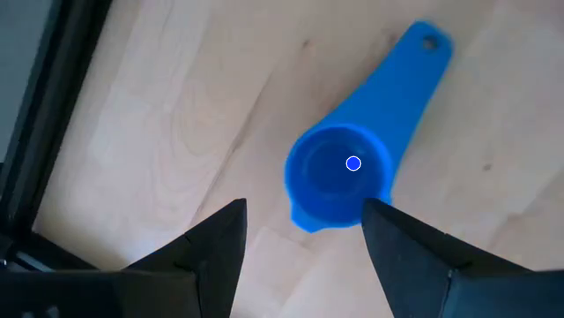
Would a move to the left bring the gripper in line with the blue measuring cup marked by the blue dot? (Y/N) N
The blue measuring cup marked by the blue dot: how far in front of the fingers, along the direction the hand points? Approximately 6.4 cm.
